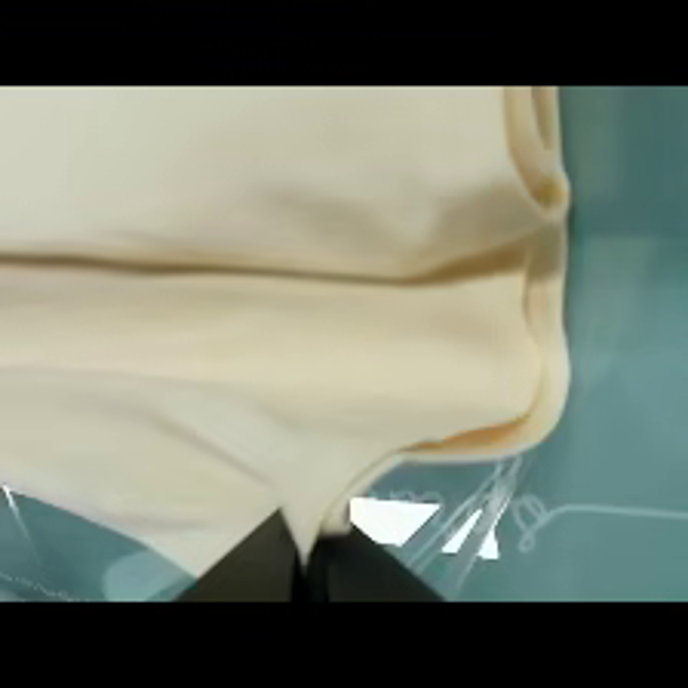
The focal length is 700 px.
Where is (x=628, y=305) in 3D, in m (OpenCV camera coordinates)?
(0.085, -0.020, 0.182)

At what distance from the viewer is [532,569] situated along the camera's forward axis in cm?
24.0

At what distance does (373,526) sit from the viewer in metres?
0.272

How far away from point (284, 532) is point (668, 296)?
0.111 m

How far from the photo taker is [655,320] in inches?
7.05

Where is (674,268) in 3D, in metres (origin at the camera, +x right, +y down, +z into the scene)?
(0.091, -0.027, 0.171)

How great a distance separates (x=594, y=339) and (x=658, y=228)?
0.034 meters

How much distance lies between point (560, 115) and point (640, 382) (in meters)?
0.073

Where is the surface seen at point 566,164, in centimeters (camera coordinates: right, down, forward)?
(6.6, -5.4, 17.5)

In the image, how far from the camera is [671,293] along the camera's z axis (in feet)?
0.571

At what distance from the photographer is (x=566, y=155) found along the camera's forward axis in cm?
17.4

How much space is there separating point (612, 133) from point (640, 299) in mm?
42

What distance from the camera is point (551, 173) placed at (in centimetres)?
17.7

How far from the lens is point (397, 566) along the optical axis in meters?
0.148

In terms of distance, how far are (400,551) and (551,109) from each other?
166 mm

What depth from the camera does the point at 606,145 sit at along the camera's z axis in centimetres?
16.8

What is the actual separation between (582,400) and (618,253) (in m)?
0.045

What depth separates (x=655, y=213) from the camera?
6.61 inches
